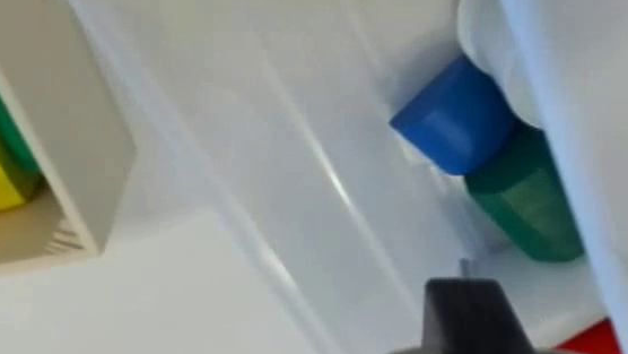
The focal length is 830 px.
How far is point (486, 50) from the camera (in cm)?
26.8
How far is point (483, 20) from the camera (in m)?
0.27
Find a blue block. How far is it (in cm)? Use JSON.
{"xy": [456, 122], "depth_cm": 27.8}
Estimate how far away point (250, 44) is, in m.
0.28
